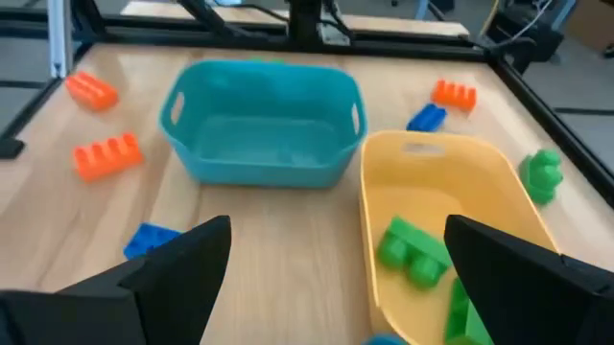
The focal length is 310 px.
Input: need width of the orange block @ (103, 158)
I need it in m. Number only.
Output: 0.03
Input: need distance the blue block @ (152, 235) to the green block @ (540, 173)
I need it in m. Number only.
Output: 0.41
